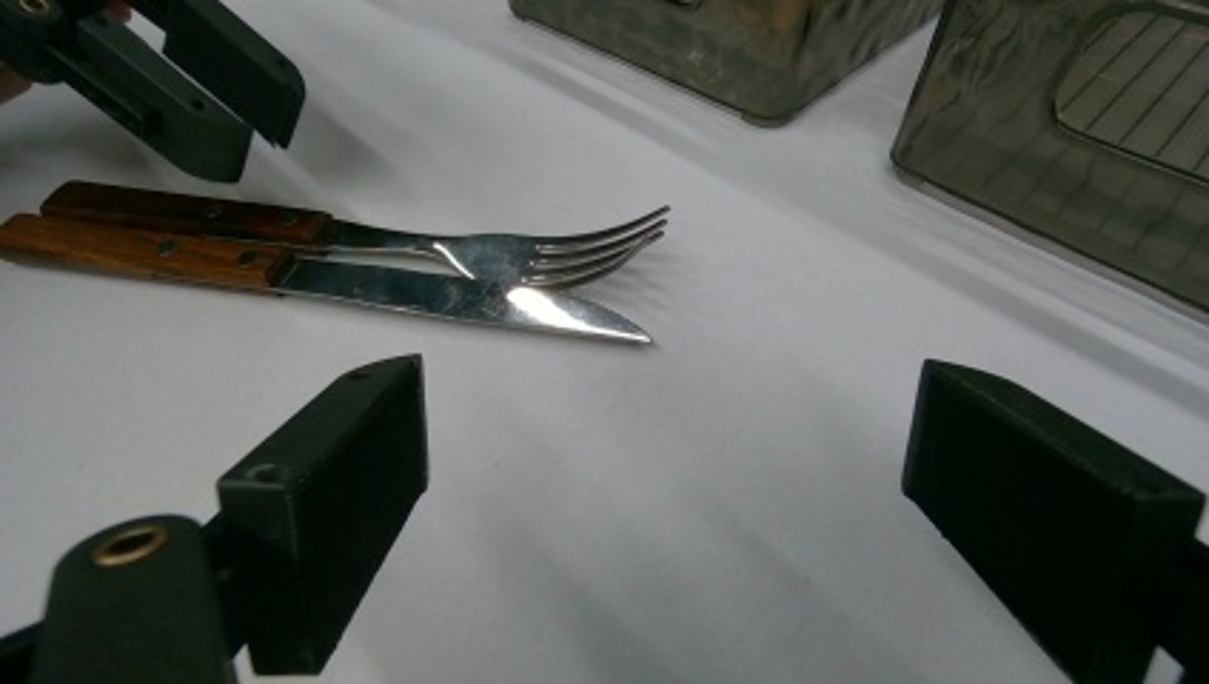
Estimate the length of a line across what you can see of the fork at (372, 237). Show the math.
Actual size ≈ 15.7 cm
Edge pixels: (131, 227), (641, 249)
Size in pixels = √((641 - 131)² + (249 - 227)²) = 510 px
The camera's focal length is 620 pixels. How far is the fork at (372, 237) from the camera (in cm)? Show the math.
Depth = focal length · actual size / size in pixels = 620 · 15.7 / 510 = 19.1 cm
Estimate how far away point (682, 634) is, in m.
0.117
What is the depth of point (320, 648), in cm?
6.6
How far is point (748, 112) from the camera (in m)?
0.217
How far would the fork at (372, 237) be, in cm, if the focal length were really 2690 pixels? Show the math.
Depth = focal length · actual size / size in pixels = 2690 · 15.7 / 510 = 82.8 cm
